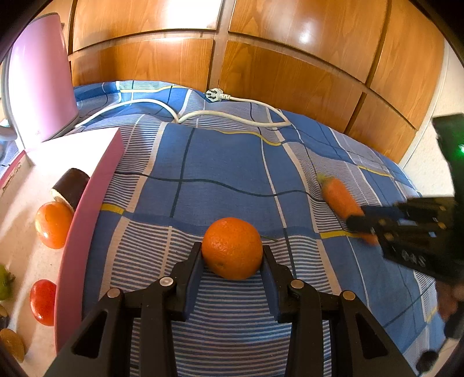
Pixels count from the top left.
The true width of the orange fruit at pixel <231, 245> is 3.6 cm.
